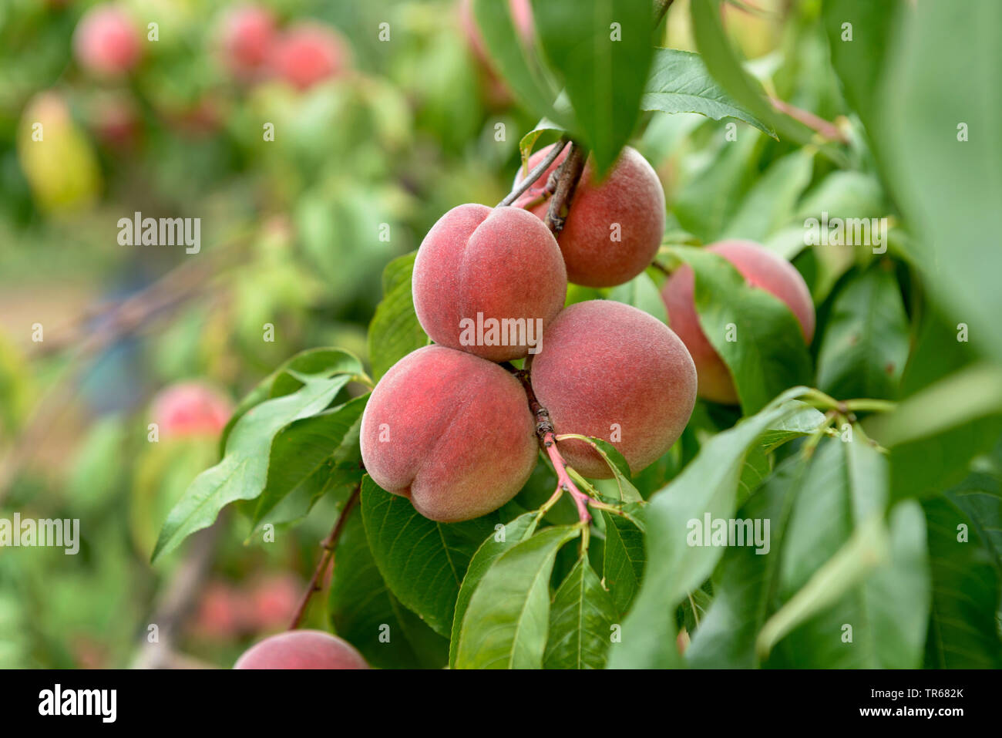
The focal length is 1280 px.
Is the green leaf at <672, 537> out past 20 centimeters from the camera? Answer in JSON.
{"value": true}
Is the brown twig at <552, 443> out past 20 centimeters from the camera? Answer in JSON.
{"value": true}
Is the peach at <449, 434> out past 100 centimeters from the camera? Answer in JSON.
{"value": false}
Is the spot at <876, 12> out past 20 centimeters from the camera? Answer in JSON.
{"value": true}
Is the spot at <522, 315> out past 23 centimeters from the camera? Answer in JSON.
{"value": true}
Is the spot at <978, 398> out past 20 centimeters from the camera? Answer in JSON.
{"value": true}
